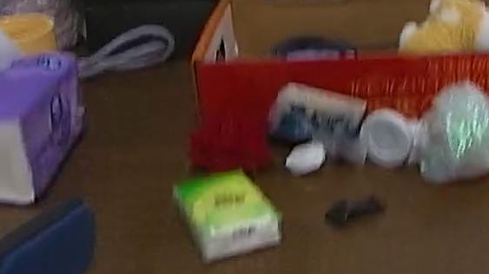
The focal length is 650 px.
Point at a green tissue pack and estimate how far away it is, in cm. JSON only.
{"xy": [227, 212], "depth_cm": 38.5}
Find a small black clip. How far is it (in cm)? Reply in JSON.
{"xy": [355, 207], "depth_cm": 41.7}
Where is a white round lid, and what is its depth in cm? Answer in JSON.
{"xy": [386, 136], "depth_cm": 47.6}
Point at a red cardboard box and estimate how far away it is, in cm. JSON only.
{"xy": [393, 75], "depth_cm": 49.8}
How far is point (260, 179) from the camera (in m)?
0.467
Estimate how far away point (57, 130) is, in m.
0.479
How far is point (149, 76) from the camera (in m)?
0.681
